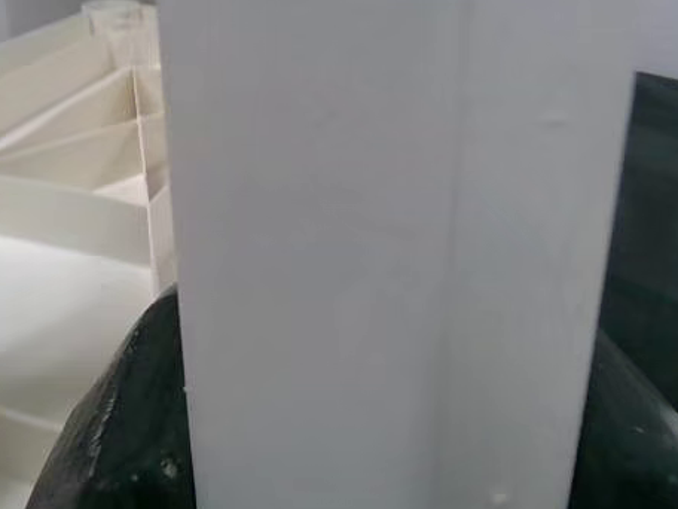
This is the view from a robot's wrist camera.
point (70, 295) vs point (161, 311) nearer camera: point (161, 311)
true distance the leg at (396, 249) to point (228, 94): 0.020 meters
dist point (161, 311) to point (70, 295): 0.224 meters
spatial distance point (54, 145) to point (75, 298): 0.139 meters
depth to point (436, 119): 0.053 meters
